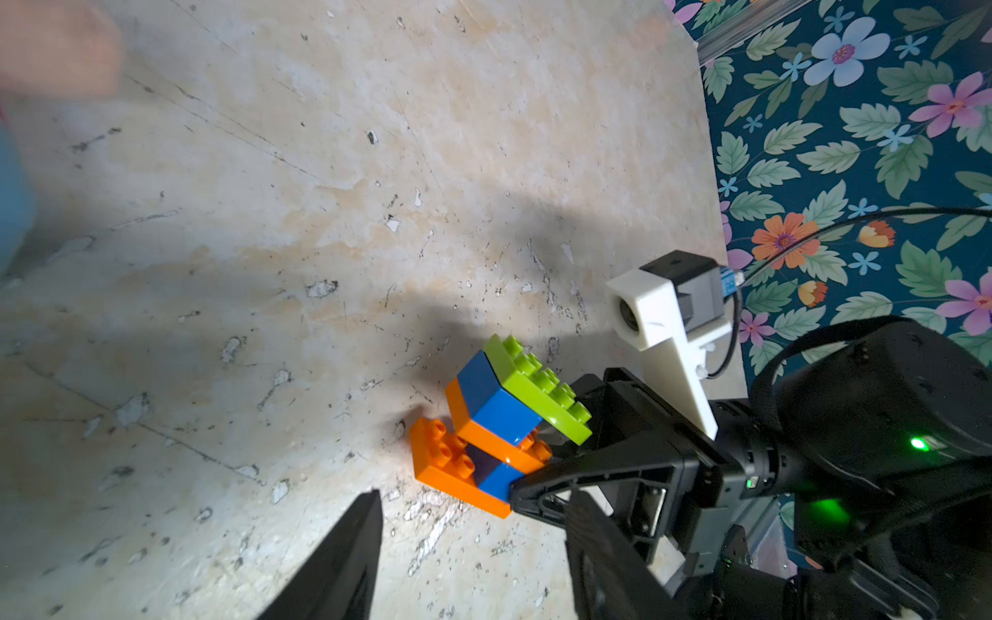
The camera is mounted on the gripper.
Sideways, where's the green brick at column 532, row 382 compared to the fingertips?
1: right 0.02 metres 2: left 0.02 metres
Answer:
1: right 0.02 metres
Which way should the end effector shift to line up with the orange oblong plastic brick at column 442, row 463, left or right?
1: left 2: right
Answer:
1: left
I need the approach-axis distance from the fingertips to the orange oblong plastic brick at column 442, row 463.
1: 0.03 metres 2: 0.05 metres
Answer:
2: 0.05 metres
what's the forward distance to the blue brick at column 497, row 412 from the fingertips along the tool axis
1: 0.11 metres 2: 0.22 metres 3: 0.44 metres 4: 0.05 metres
Answer:
4: 0.05 metres
Distance from the jaw tips to the green brick at column 532, row 382 along the approach axis?
1: 0.06 metres 2: 0.09 metres 3: 0.04 metres
Answer:
1: 0.06 metres
